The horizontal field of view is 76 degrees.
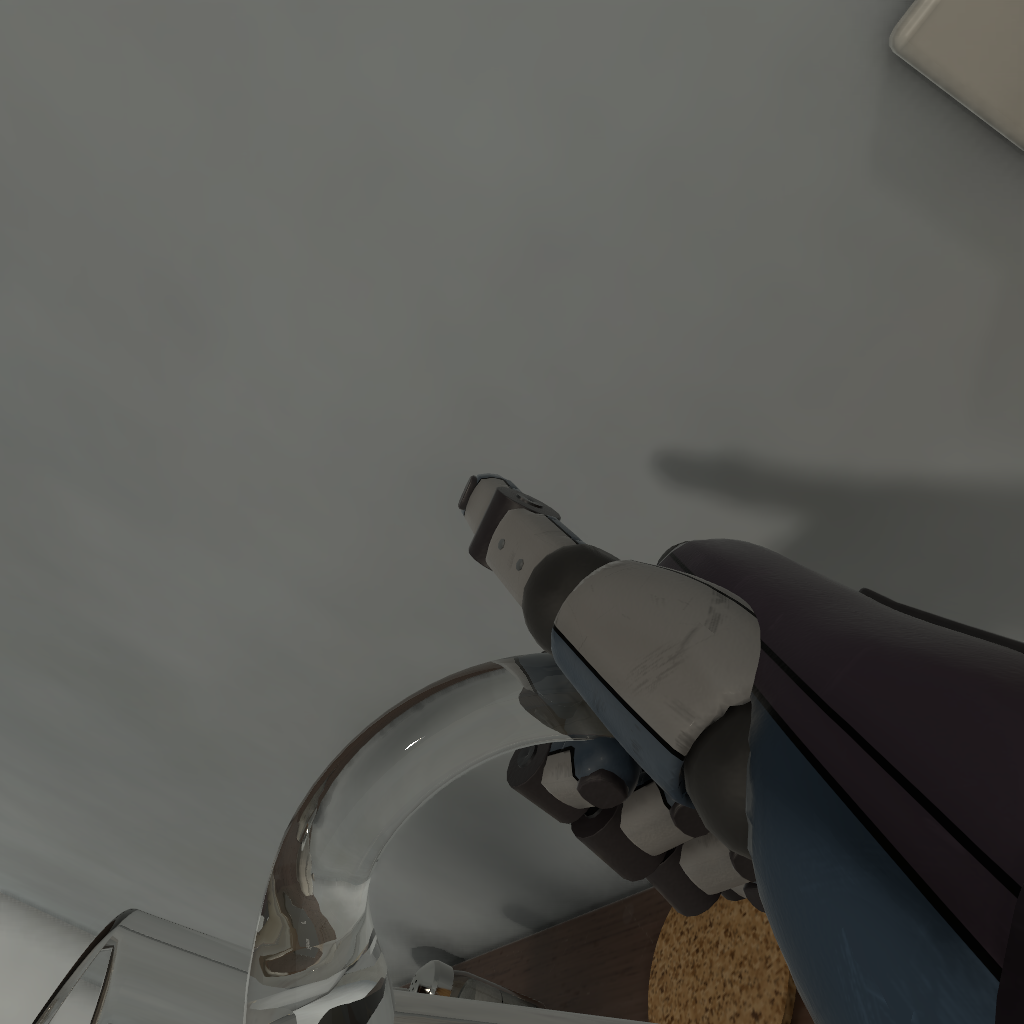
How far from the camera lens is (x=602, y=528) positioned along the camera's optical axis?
0.778ft

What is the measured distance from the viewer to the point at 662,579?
0.090 meters

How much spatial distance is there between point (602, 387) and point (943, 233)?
0.092m

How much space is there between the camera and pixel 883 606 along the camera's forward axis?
8.0 cm

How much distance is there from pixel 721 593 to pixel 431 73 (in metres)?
0.149

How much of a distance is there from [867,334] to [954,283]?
0.021 m

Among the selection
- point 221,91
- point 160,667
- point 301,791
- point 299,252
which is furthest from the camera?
point 301,791

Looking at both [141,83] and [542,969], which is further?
[542,969]

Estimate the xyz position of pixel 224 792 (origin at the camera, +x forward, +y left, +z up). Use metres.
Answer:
(0.486, 0.213, -0.208)

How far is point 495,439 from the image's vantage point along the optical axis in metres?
0.225

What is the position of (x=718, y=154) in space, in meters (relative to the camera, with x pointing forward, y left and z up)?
(0.157, -0.049, 0.086)

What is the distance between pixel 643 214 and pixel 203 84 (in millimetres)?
124

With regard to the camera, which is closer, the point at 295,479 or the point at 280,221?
the point at 280,221

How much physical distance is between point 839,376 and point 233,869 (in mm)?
647

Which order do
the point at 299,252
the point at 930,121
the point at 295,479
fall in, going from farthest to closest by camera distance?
the point at 295,479 → the point at 299,252 → the point at 930,121

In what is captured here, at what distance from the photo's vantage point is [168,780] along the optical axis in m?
0.500

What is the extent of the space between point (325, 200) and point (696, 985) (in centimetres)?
36.8

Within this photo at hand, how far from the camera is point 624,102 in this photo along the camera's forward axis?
6.11 inches

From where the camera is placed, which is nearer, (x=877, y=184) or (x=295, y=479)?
(x=877, y=184)

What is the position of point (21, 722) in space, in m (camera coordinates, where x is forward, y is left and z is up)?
(0.505, 0.378, -0.162)

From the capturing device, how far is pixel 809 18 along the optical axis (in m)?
0.138

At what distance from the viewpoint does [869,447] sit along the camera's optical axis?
192 mm

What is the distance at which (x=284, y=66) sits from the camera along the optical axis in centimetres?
17.0
